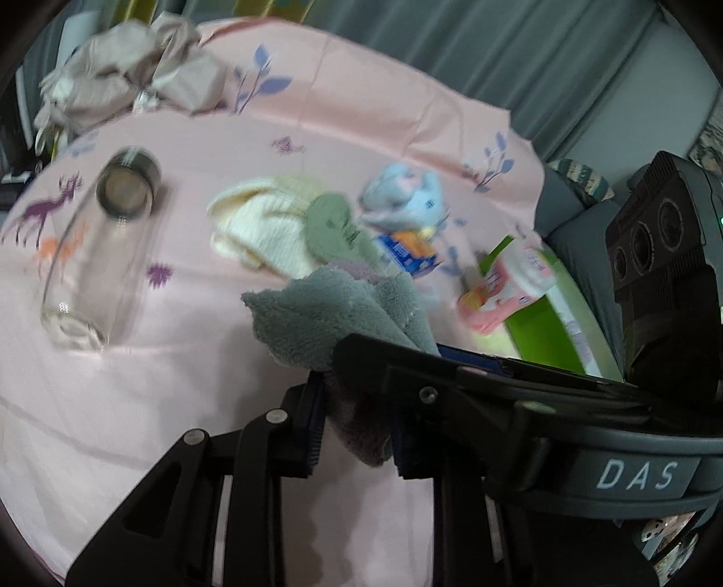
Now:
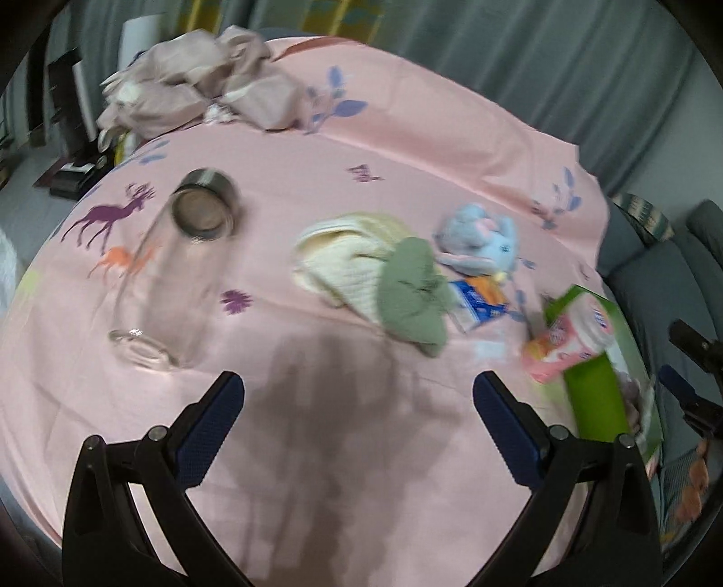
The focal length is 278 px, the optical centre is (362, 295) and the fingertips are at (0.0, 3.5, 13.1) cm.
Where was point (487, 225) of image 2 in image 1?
[411, 183]
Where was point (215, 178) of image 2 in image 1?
[137, 157]
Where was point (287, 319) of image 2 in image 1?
[209, 286]
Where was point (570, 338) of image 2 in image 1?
[506, 282]
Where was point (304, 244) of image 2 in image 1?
[218, 208]
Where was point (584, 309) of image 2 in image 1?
[517, 253]
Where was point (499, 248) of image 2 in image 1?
[424, 204]
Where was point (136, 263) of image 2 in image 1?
[65, 250]
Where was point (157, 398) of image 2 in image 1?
[90, 381]
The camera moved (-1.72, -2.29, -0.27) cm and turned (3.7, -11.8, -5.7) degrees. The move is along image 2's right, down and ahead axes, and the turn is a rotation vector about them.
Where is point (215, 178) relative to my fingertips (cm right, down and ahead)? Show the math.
Same point in image 1: (137, 157)
Lens distortion: too large to triangulate
Depth by eye ≈ 20.1 cm
Right of the camera ≈ -12.7 cm
Down from the camera ≈ -10.2 cm
Offset = (right, down, depth) - fingertips = (-12.7, -10.2, 20.1) - (0.0, 3.5, 13.1) = (-12.7, -13.7, 7.0) cm
Between the fingers? no
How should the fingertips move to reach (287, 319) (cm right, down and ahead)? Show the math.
Same point in image 1: (209, 286)
Lens distortion: too large to triangulate
Depth by eye ≈ 21.5 cm
Right of the camera = (x - centre x) * depth / focal length = (287 - 362) * 21.5 / 278 = -5.8 cm
Down from the camera = (y - centre y) * depth / focal length = (319 - 295) * 21.5 / 278 = 1.9 cm
Offset = (right, down, depth) - fingertips = (-5.8, 1.9, 21.5) - (0.0, 3.5, 13.1) = (-5.8, -1.6, 8.4) cm
Between the fingers? no
